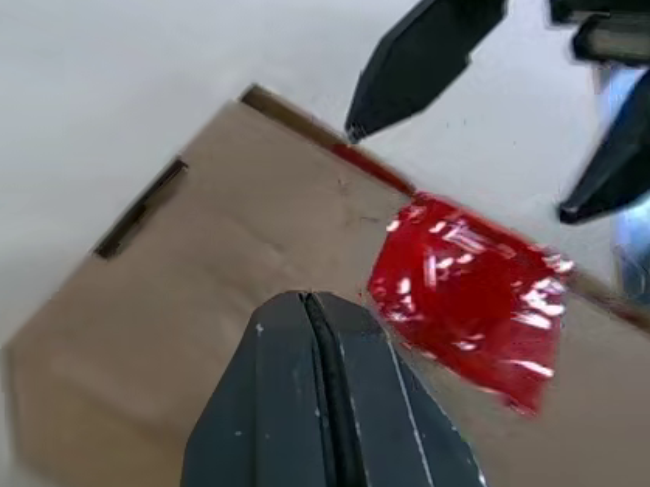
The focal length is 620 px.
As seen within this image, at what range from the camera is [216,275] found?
0.132 m

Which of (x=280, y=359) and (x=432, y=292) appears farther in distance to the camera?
(x=432, y=292)

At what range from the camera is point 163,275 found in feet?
0.415

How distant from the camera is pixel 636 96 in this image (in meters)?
0.166

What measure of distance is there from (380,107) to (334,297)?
0.416 ft

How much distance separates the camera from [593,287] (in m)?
0.172

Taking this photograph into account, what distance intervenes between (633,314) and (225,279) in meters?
0.111

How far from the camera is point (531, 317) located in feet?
0.499

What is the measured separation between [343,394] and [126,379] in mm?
56

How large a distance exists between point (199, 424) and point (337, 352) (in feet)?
0.058

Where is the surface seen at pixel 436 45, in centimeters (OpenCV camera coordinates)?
(3.6, -6.4, 20.8)

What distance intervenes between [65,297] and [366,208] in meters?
0.082

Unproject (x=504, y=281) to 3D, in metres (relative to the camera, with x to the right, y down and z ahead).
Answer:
(0.043, 0.009, 0.156)

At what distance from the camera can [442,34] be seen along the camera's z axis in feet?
0.681

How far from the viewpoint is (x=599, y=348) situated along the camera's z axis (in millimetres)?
157

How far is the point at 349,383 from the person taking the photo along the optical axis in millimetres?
67

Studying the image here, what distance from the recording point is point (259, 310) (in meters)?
0.083

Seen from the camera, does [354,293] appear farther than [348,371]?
Yes

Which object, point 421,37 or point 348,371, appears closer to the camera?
point 348,371

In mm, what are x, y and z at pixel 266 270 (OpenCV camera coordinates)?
(-14, 6, 139)

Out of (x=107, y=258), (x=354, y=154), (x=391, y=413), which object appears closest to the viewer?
(x=391, y=413)

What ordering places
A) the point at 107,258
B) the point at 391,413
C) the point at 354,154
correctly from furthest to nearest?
1. the point at 354,154
2. the point at 107,258
3. the point at 391,413
